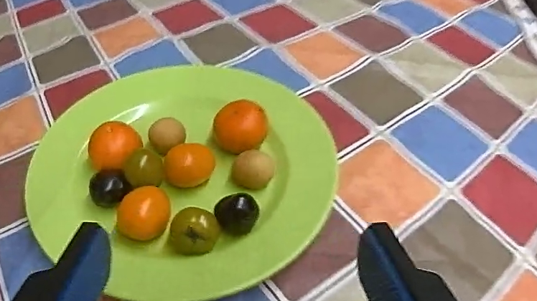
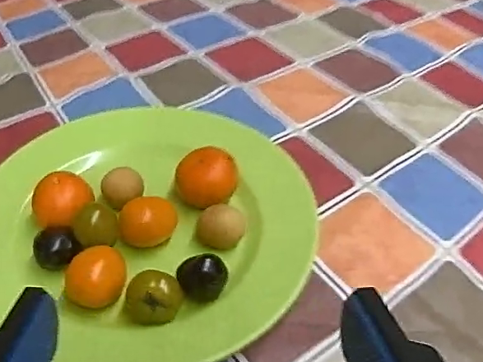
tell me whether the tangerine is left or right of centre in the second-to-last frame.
left
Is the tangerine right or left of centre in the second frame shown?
left
